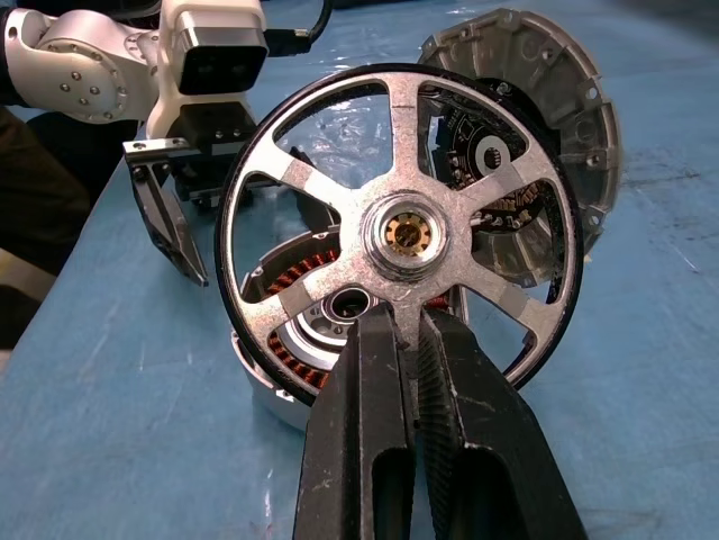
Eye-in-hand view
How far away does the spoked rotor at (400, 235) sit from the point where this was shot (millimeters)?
95 millimeters.
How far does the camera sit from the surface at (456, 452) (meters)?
0.061 meters.
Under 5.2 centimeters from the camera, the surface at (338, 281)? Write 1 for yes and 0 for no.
0
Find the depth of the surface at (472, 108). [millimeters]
101 millimeters.
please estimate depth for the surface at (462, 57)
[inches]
5.0 inches.
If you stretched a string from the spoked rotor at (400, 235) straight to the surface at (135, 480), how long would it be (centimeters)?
15.0 centimeters.
